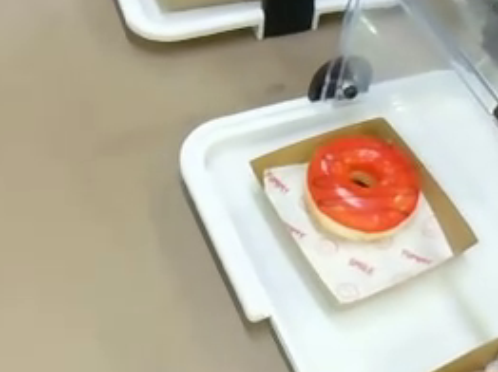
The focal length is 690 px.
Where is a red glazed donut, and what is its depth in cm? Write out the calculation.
Pixel: (362, 194)
Endpoints: (306, 187), (419, 187)
Span in pixels = 419 - 306 = 113 px
Physical span ~ 8.8 cm
Depth = focal length * physical span / span in pixels = 690 * 8.8 / 113 = 53.7 cm
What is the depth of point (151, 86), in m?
0.60
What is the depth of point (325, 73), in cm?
55.5
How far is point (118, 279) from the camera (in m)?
0.49
